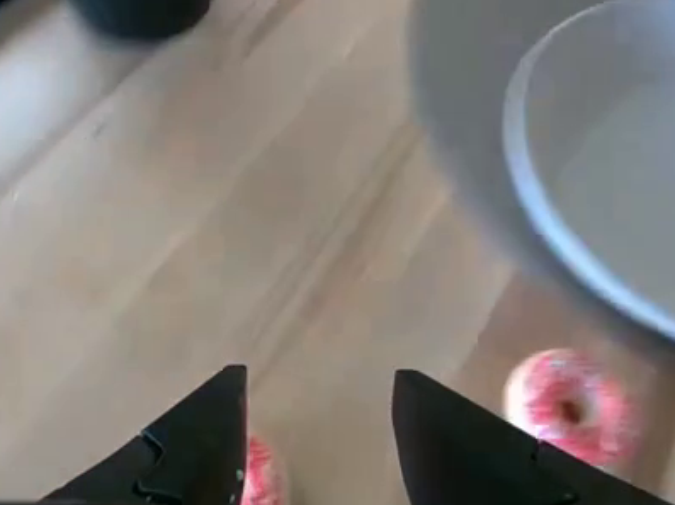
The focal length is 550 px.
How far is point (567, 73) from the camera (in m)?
0.265
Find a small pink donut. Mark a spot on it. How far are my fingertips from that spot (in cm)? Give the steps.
Where the fingertips would meet: at (332, 397), depth ≈ 11.0 cm
Small pink donut: at (567, 403), depth ≈ 21.4 cm
Forward = object depth - fingertip depth = 21.4 - 11.0 = 10.4 cm
Right of the fingertips ≈ 10.1 cm
Down from the fingertips ≈ 2.1 cm
Straight-line distance = √(forward² + right² + down²) = √(10.4² + 10.1² + 2.1²) = 14.6 cm
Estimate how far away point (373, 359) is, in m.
0.231
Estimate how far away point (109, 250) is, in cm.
25.1
